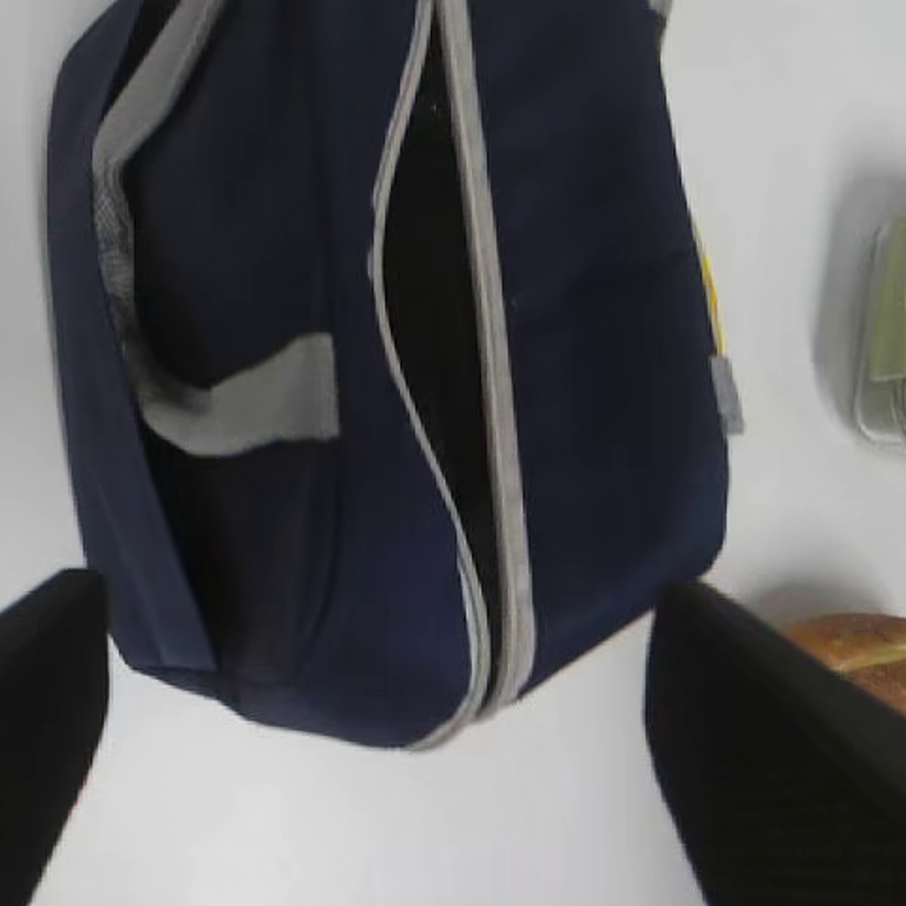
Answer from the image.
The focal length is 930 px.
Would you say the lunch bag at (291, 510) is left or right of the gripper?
Left
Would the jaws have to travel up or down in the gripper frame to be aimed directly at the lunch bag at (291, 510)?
Down
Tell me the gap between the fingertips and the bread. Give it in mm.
384 mm
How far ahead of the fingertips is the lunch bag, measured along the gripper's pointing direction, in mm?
106 mm
